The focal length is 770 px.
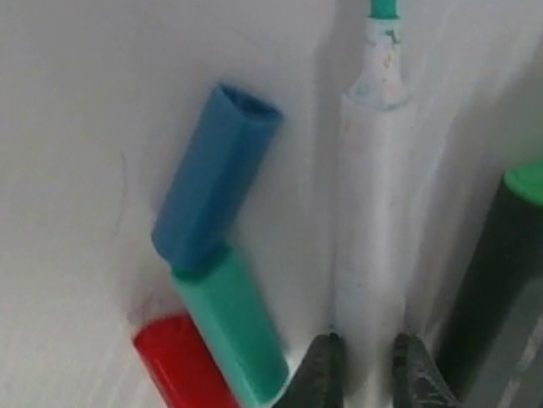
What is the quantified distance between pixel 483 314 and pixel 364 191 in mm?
31

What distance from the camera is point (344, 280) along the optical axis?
14.1 centimetres

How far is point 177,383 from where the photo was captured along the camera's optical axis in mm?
148

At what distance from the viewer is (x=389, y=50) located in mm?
122

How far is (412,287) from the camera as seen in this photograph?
0.466ft

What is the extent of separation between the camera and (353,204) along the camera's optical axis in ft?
0.440

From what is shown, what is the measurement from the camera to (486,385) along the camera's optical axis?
0.439 feet

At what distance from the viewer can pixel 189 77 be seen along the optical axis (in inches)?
5.09

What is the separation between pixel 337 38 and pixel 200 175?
0.032 meters

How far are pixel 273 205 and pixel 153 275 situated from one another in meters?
0.026

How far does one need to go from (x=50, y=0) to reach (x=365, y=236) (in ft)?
0.206

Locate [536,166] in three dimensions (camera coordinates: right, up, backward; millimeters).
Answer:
(46, 7, -127)

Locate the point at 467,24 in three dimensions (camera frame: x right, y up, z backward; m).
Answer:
(0.032, 0.029, -0.124)

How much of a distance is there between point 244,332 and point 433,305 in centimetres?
3.6

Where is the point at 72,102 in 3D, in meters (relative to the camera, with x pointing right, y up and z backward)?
(-0.032, 0.016, -0.132)

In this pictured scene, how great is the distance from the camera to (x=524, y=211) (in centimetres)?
12.4

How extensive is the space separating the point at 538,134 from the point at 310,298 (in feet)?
0.170

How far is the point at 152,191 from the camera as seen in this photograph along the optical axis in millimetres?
138
